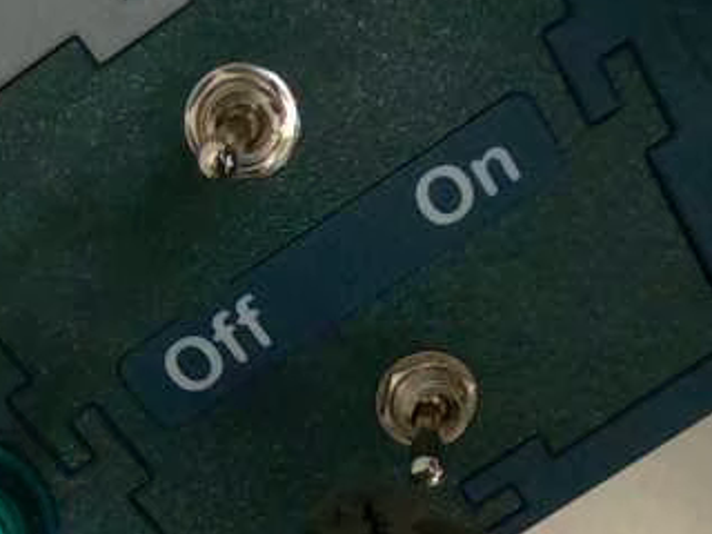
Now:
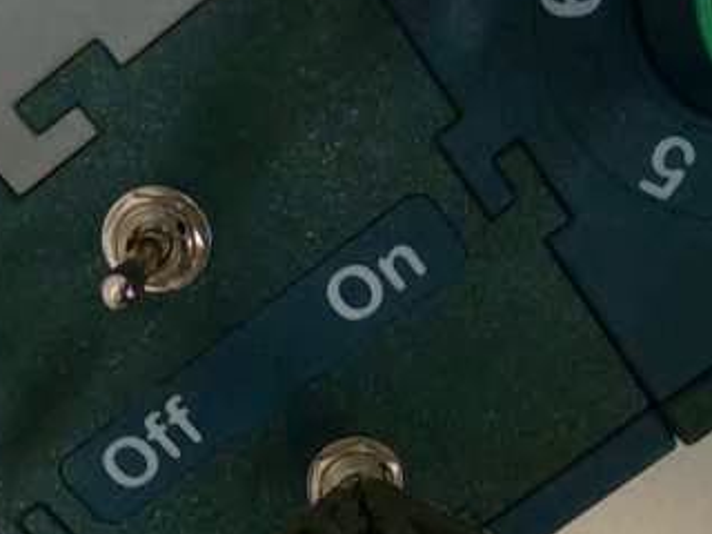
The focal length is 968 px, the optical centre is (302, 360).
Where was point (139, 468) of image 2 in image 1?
[201, 371]
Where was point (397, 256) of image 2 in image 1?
[491, 159]
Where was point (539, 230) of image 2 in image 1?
[640, 141]
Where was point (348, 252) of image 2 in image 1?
[441, 150]
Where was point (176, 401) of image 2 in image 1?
[248, 301]
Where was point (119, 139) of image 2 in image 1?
[211, 9]
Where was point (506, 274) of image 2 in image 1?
[602, 186]
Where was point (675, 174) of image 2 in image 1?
out of view
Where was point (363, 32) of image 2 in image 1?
out of view
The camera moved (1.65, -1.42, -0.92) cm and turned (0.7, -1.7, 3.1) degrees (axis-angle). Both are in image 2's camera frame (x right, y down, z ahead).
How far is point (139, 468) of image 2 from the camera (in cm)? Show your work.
In image 1: (201, 371)
Lens distortion: small
Corrected for the turn = (201, 371) rotated by (-0.7, 1.7, -3.1) degrees = (231, 387)
Shift in x = 231 - 139 = 92 px
Pixels from centre = 231 - 302 = -71 px
Depth = (focal length · move right - pixels from centre · move ahead) / shift = (968 · 1.65 - (-71) · (-0.92)) / 92 = (1597.2 - 65.32) / 92 = 1531.88 / 92 = 16.7 cm
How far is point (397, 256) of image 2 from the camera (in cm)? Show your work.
In image 1: (491, 159)
Lens distortion: small
Corrected for the turn = (491, 159) rotated by (-0.7, 1.7, -3.1) degrees = (510, 159)
Shift in x = 510 - 397 = 113 px
Pixels from centre = 510 - 302 = 208 px
Depth = (focal length · move right - pixels from centre · move ahead) / shift = (968 · 1.65 - 208 · (-0.92)) / 113 = (1597.2 - (-191.36)) / 113 = 1788.56 / 113 = 15.8 cm
